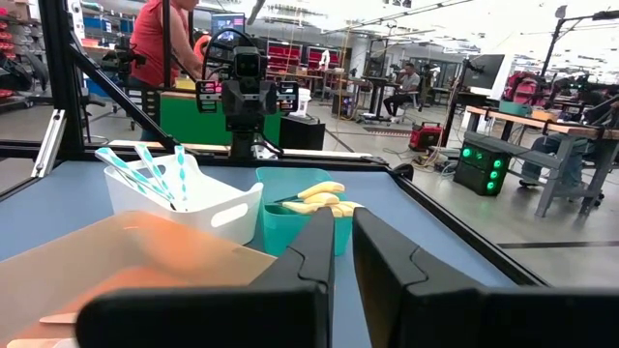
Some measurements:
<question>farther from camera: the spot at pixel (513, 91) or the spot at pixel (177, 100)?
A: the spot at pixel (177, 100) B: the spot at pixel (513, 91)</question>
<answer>B</answer>
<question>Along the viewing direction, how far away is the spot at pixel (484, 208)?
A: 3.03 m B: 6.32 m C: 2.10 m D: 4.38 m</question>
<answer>A</answer>
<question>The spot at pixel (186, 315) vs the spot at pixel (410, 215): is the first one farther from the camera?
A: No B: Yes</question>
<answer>A</answer>
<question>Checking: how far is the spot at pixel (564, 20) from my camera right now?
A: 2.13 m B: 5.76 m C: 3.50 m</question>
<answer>C</answer>
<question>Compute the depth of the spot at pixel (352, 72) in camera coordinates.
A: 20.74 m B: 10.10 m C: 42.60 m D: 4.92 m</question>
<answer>D</answer>
